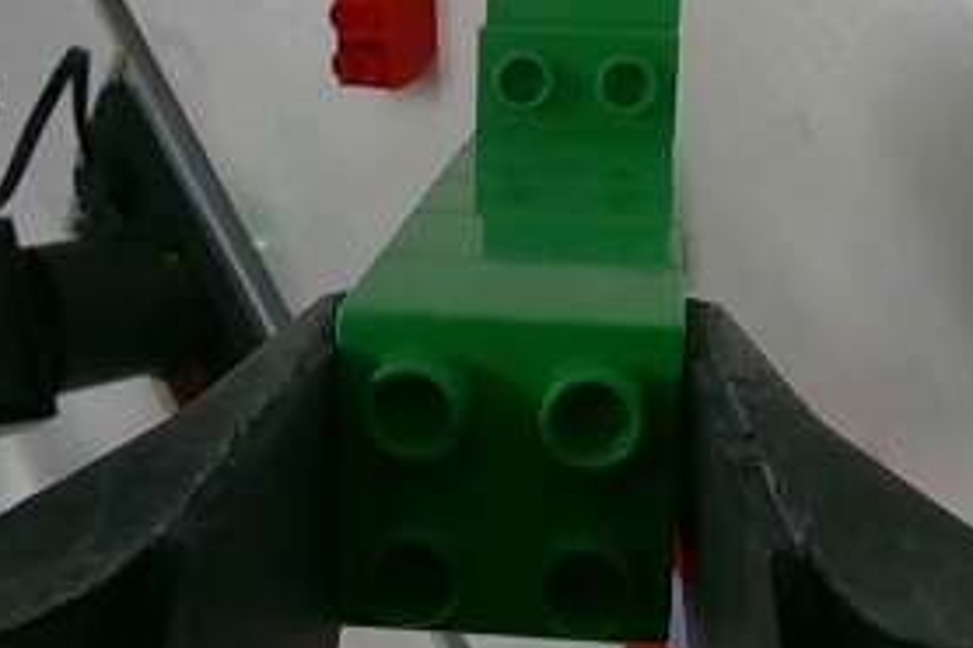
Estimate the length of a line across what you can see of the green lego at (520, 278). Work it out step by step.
Real size ~ 3.4 cm
Edges: (370, 272), (685, 285)
Size in pixels = sqrt((685 - 370)**2 + (285 - 272)**2) = 315 px
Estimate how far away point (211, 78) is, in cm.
56.9
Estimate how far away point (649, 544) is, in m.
0.13
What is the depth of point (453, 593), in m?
0.13
